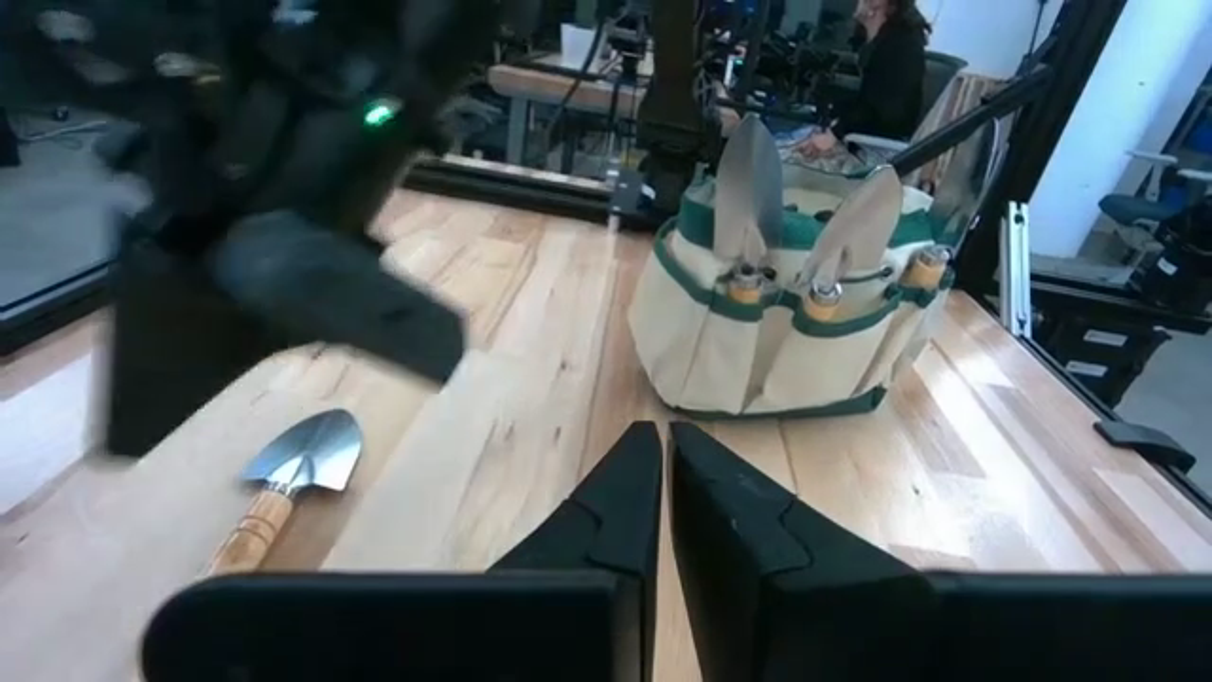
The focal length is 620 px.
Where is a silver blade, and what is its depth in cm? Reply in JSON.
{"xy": [309, 457], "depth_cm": 32.2}
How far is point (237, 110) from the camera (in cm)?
15.6
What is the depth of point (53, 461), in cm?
29.5
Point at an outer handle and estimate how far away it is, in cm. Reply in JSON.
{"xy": [241, 552], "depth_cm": 26.2}
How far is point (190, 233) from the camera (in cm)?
15.7
